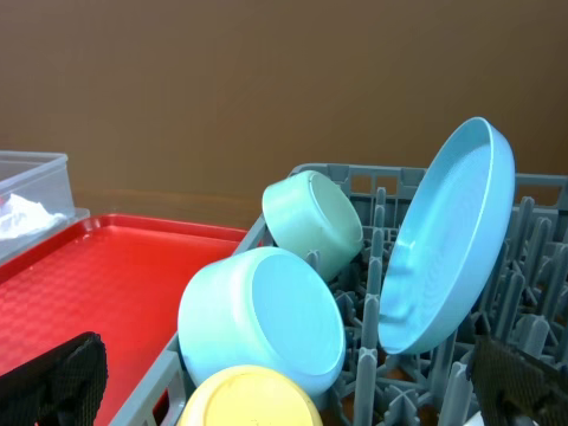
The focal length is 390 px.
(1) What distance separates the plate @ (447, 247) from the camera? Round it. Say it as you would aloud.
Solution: Thirty-two centimetres
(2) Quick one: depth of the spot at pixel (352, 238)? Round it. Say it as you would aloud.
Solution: Thirty-seven centimetres
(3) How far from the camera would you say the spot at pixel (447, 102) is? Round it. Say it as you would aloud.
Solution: Fifty-three centimetres
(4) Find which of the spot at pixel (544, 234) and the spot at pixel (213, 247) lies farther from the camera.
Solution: The spot at pixel (213, 247)
